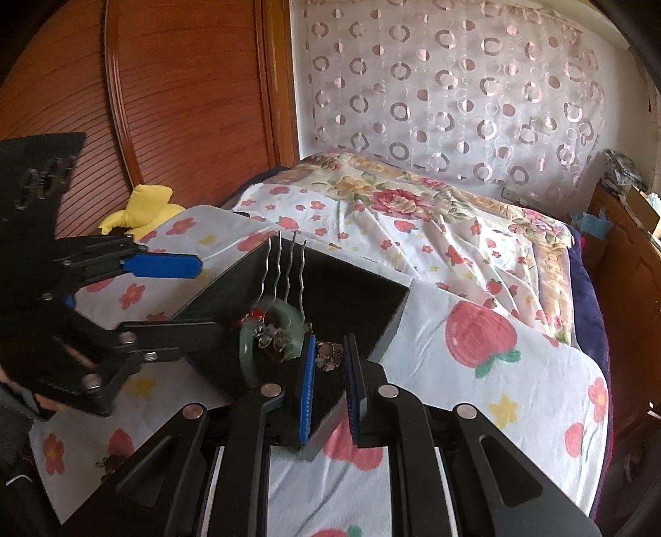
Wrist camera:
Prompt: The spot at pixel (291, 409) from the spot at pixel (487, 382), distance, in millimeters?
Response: 175 millimeters

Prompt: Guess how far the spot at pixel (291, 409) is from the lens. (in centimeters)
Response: 7.4 centimeters

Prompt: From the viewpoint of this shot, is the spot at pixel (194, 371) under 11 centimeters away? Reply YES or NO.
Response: NO

